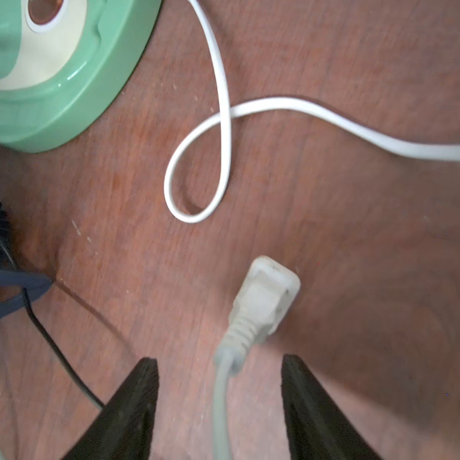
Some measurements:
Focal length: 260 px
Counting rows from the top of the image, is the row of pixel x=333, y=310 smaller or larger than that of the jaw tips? The row number is smaller for pixel x=333, y=310.
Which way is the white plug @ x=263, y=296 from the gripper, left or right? My answer: right.
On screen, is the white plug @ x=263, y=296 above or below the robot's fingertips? The white plug @ x=263, y=296 appears above the robot's fingertips in the image.
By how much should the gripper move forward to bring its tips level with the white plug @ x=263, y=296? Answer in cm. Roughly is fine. 2 centimetres forward.
